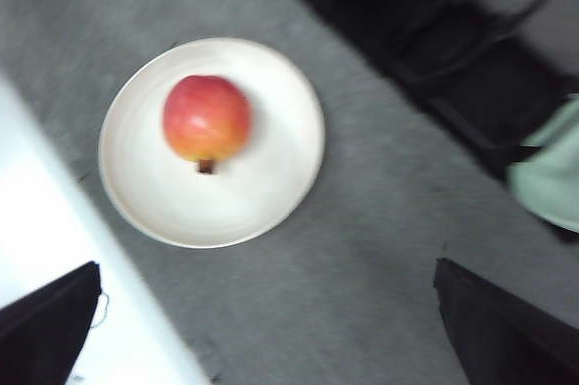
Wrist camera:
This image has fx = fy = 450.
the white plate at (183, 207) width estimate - 20.4 centimetres
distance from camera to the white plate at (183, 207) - 41.0 centimetres
